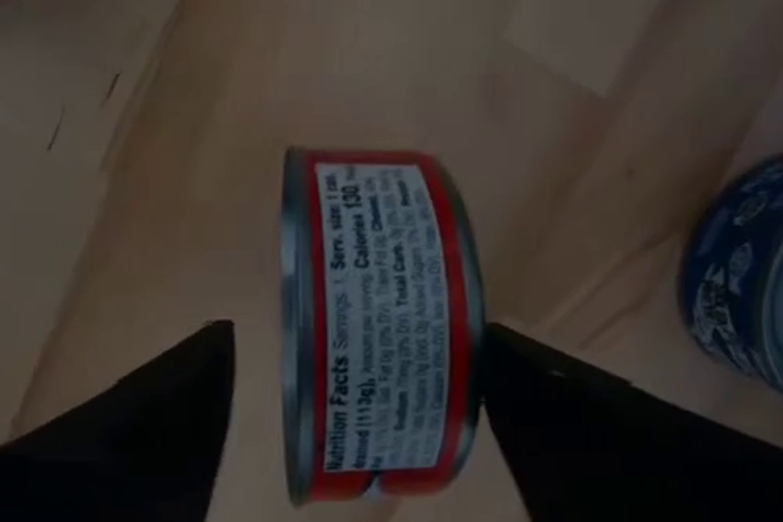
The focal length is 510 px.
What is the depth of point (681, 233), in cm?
17.6
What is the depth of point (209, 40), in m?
0.153
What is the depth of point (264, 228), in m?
0.165
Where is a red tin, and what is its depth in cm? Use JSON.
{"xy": [384, 319], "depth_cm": 8.8}
